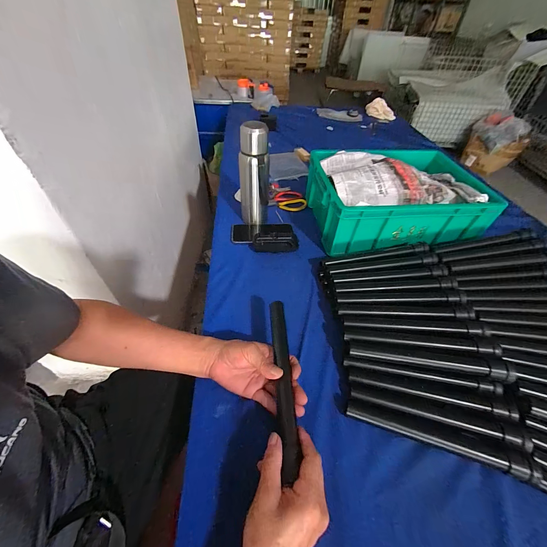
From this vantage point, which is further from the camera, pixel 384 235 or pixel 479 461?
pixel 384 235

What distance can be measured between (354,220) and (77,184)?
0.615m

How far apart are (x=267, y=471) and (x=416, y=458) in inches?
8.59

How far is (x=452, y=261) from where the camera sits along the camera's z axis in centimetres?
54.2

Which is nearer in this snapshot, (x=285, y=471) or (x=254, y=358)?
(x=285, y=471)

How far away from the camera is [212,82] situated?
5.384ft

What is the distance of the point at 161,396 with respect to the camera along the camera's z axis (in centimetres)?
47.5

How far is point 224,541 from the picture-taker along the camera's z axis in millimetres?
289

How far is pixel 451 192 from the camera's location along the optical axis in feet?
2.005

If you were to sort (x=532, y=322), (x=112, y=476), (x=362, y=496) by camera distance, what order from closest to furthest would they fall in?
(x=362, y=496)
(x=112, y=476)
(x=532, y=322)

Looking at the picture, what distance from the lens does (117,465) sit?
0.390m

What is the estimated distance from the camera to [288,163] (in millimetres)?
938

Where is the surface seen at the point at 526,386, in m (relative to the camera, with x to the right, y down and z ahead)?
(0.391, 0.175, 0.388)

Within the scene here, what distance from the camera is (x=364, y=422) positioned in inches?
14.65

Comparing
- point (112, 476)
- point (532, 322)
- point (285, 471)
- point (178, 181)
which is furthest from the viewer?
point (178, 181)

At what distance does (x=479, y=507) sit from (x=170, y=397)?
1.602ft

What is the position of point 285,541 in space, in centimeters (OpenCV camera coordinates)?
(1.1, 25.1, 23.5)

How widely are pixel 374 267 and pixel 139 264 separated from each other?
0.702 meters

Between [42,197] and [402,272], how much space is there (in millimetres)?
715

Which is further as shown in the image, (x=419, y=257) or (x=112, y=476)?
(x=419, y=257)

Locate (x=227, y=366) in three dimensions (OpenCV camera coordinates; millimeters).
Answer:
(-70, 140, 380)

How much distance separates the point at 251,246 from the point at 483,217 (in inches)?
21.54

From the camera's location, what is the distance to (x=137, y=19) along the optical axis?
87.6cm
